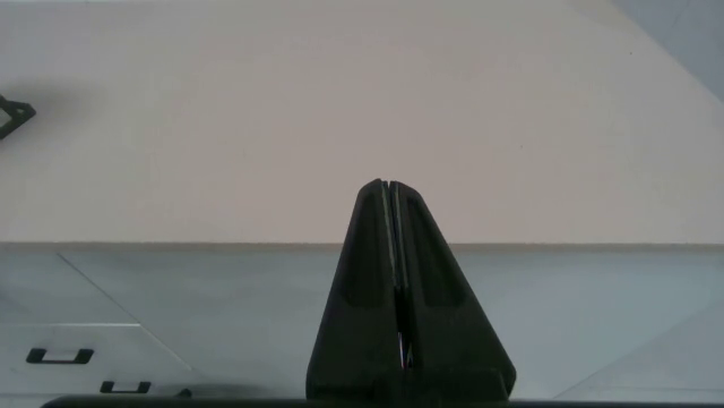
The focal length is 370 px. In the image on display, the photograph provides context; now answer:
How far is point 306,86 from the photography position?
0.537m

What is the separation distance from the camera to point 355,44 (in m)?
0.626

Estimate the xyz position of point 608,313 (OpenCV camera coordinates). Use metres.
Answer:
(0.312, 0.138, 0.464)

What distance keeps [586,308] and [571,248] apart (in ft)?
0.478

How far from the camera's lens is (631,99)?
49.9 centimetres

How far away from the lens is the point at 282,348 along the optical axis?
63.8cm

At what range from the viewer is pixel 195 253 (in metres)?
0.377

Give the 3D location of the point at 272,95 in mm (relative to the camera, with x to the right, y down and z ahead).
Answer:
(-126, -153, 520)

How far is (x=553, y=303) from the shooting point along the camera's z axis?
0.444m

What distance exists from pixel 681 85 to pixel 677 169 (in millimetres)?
181

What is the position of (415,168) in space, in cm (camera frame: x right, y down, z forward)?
(6.3, -4.2, 42.8)

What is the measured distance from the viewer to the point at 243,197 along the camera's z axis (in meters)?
0.395

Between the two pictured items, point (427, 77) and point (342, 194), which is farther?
point (427, 77)

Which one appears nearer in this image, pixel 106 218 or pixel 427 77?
pixel 106 218

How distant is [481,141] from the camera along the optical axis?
0.461m

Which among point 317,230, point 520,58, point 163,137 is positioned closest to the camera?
point 317,230

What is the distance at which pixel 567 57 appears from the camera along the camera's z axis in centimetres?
58.1

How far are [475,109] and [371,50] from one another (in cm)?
21.8

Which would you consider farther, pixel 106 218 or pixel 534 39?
pixel 534 39

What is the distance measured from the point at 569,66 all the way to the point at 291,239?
19.90 inches

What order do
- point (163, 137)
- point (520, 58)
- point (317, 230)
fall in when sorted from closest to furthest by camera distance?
point (317, 230) → point (163, 137) → point (520, 58)

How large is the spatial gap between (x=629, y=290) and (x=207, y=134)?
533 mm

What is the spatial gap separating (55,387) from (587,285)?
3.683ft
